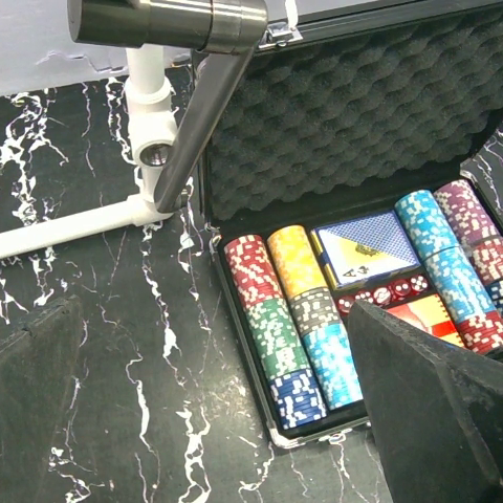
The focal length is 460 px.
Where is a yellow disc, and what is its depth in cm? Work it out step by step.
Position in the image: (301, 275)
Edges: (282, 228), (307, 291)
Size in pixels = sqrt((307 - 282)^2 + (291 - 228)^2) = 68 px
True size ≈ 6.6 cm
Depth = focal length * true size / size in pixels = 460 * 6.6 / 68 = 44.6 cm
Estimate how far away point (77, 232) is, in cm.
46.9
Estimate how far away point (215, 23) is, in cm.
20.1
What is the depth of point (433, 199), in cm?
46.0
